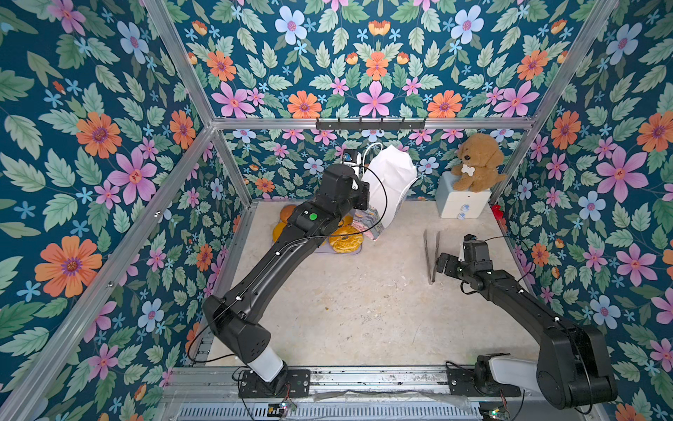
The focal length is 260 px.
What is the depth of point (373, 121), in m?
0.961
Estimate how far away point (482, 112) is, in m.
0.935
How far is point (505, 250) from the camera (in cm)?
105.9
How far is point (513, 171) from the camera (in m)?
1.103
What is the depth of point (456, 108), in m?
0.925
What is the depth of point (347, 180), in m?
0.518
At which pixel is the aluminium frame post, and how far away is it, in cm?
(516, 174), 109.2 cm
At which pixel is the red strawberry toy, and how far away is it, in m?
(496, 211), 1.199 m
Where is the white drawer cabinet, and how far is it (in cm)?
(452, 203), 108.5 cm
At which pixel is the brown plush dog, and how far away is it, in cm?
(481, 164), 93.1 cm
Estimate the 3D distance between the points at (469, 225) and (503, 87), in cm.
53.9
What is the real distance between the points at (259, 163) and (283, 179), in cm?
12.3
